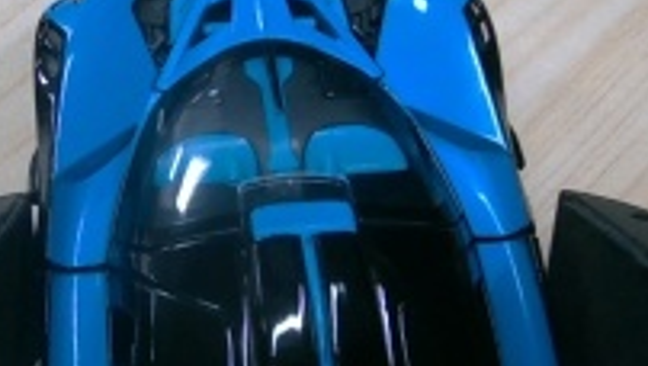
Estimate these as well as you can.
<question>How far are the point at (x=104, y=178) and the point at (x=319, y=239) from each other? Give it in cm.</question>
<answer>approx 2.6 centimetres</answer>
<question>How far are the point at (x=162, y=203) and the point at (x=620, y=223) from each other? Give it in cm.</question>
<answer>approx 5.2 centimetres</answer>
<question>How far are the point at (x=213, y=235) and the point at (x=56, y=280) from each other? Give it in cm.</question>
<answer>approx 1.8 centimetres</answer>
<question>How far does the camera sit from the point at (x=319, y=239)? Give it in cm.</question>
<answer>About 7.5 centimetres from the camera.</answer>
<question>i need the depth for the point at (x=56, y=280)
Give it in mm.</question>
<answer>Depth: 74 millimetres.</answer>
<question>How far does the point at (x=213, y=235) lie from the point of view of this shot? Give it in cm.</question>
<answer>Roughly 7.6 centimetres from the viewpoint.</answer>
